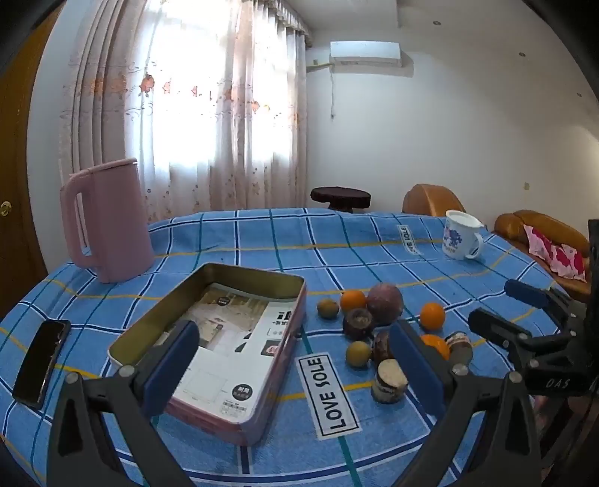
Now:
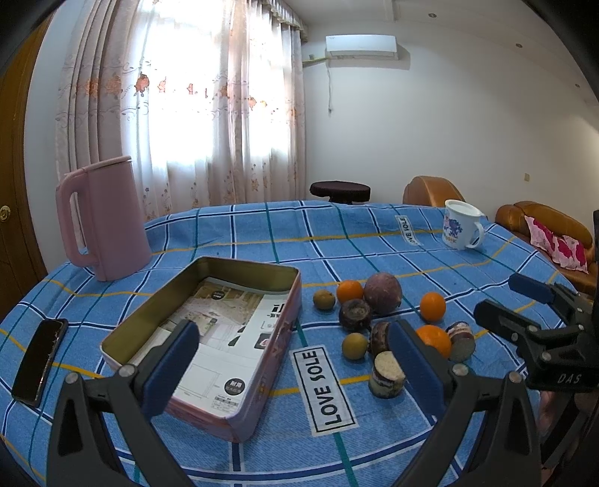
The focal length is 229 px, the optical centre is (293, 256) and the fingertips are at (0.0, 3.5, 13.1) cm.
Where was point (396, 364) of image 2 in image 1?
[399, 371]
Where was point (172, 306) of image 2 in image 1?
[178, 311]
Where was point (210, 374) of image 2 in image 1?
[217, 380]
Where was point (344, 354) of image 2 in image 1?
[348, 361]
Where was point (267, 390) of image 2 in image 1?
[274, 396]
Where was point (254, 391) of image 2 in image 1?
[264, 397]
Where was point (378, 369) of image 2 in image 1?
[381, 376]
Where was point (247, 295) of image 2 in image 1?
[252, 301]
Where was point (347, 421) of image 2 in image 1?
[351, 425]
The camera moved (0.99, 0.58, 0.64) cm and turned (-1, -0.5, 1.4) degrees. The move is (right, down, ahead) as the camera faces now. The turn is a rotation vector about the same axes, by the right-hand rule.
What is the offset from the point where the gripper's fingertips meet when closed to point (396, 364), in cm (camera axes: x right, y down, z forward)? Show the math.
Same point in image 1: (399, 371)
Lens distortion: too large to triangulate
Depth by eye ≈ 16.1 cm
Right of the camera ≈ 8.6 cm
Down from the camera ≈ 9.0 cm
Offset = (right, down, depth) − fingertips = (8.6, 9.0, 16.1) − (0.0, 3.5, 13.1) = (8.6, 5.5, 3.0) cm
Would the fingertips close on that exact spot? no
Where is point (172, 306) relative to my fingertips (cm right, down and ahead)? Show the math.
Same point in image 1: (178, 311)
Lens distortion: too large to triangulate
Depth by eye ≈ 25.5 cm
Right of the camera ≈ -15.1 cm
Down from the camera ≈ 6.4 cm
Offset = (right, down, depth) − fingertips = (-15.1, 6.4, 25.5) − (0.0, 3.5, 13.1) = (-15.1, 2.9, 12.4) cm
Would the fingertips close on that exact spot? no
